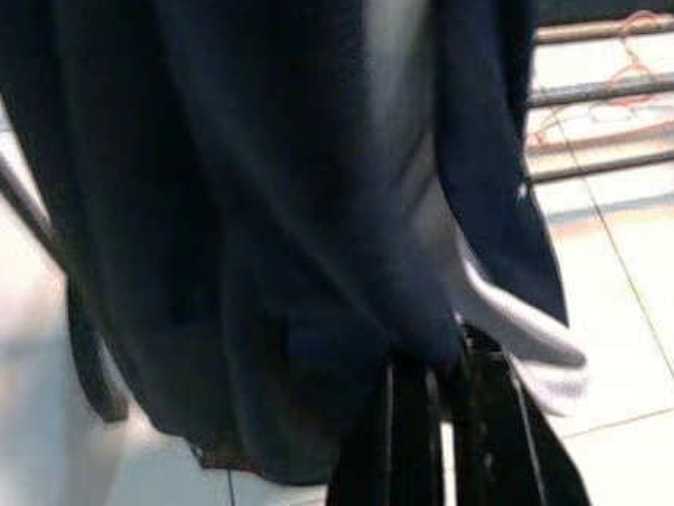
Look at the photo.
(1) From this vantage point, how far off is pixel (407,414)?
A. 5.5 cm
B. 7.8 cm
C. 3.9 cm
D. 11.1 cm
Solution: B
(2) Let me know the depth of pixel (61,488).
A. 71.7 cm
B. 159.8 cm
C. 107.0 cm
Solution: A
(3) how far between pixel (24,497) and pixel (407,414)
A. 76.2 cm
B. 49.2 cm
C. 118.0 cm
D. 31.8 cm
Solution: A
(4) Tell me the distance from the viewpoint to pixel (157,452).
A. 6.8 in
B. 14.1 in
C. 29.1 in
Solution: C
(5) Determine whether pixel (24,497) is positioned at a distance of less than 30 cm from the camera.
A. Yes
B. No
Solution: B
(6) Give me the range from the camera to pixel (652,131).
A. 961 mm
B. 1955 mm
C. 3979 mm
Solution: A
